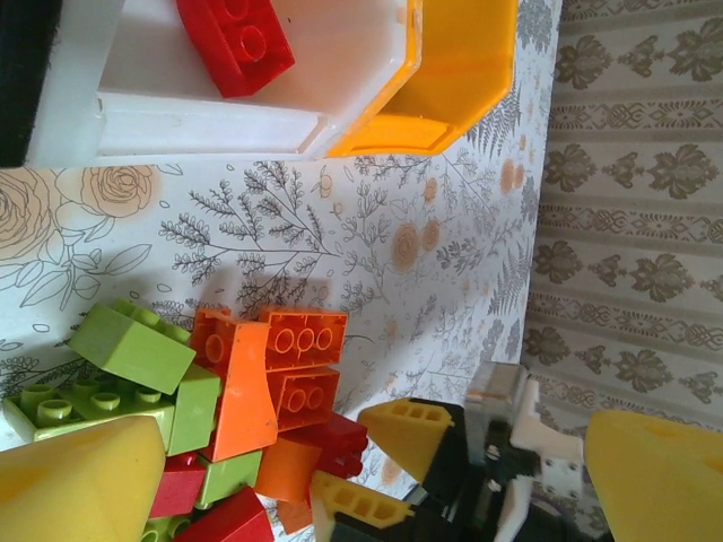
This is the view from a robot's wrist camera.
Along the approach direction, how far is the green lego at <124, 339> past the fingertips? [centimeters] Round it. Still 6 centimeters.
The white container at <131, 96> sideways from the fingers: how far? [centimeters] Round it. Should be 7 centimeters to the left.
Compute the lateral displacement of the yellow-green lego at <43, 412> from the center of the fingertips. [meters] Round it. About 0.11 meters to the left, I think.
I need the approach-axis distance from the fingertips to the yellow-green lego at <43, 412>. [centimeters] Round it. Around 4 centimeters to go.
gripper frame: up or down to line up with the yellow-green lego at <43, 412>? Move down.
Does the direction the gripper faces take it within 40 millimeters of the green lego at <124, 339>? no
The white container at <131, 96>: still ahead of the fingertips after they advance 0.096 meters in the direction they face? no
